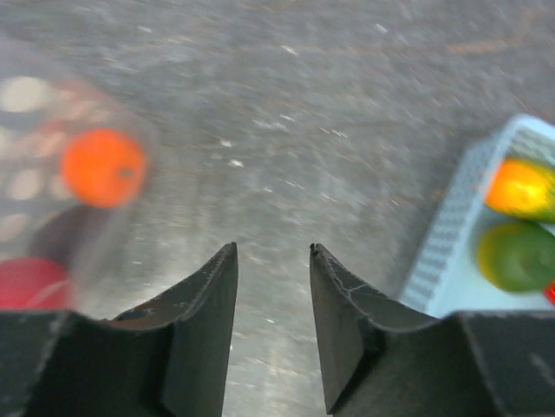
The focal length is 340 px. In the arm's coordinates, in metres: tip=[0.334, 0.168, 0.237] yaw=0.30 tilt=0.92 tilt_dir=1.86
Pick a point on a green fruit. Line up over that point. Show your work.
Green fruit: at (515, 255)
Spot straight below the gripper: (271, 231)
Offset right in the image ≈ 0.238 m
Offset up in the image ≈ -0.021 m
Image right, in the arm's axes = (cos(yaw), sin(yaw)) = (cos(0.30), sin(0.30)) = (0.955, 0.296)
Image up, in the arm's axes = (-sin(yaw), cos(yaw)) = (-0.296, 0.955)
Move = offset right * image right + offset up * image up = 0.238 * (0.955, 0.296) + (-0.021) * (-0.296, 0.955) = (0.234, 0.050) m
Target = tip + move = (0.334, 0.168) + (0.234, 0.050) = (0.568, 0.218) m
Length of the move = sqrt(0.234^2 + 0.050^2) = 0.239 m
Lined up to begin with (within 0.02 m)? 0.239 >= 0.02, so no
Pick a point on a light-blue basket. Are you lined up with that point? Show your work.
Light-blue basket: at (436, 295)
Spot straight below the gripper: (271, 231)
Offset right in the image ≈ 0.149 m
Offset up in the image ≈ -0.054 m
Image right, in the arm's axes = (cos(yaw), sin(yaw)) = (cos(0.30), sin(0.30)) = (0.955, 0.296)
Image up, in the arm's axes = (-sin(yaw), cos(yaw)) = (-0.296, 0.955)
Move = offset right * image right + offset up * image up = 0.149 * (0.955, 0.296) + (-0.054) * (-0.296, 0.955) = (0.158, -0.007) m
Target = tip + move = (0.334, 0.168) + (0.158, -0.007) = (0.492, 0.161) m
Length of the move = sqrt(0.158^2 + (-0.007)^2) = 0.158 m
Lined up (within 0.02 m)? 0.158 >= 0.02, so no
